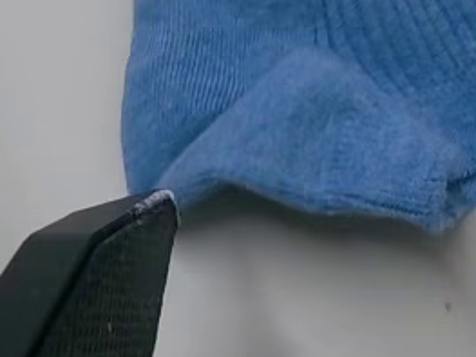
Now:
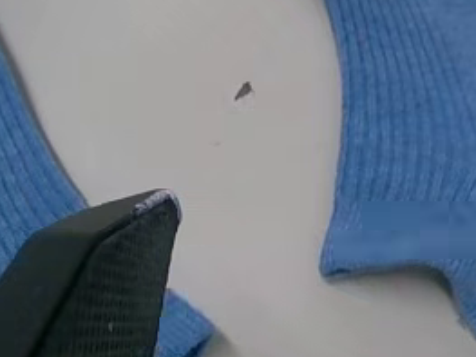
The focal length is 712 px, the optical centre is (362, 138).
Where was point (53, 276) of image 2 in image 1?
on the gripper
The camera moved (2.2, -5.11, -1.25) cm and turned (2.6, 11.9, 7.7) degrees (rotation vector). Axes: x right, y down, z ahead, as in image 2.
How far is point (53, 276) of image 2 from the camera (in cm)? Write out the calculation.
In image 1: it moves with the camera, so can't triangulate
Depth by eye ≈ 6.9 cm
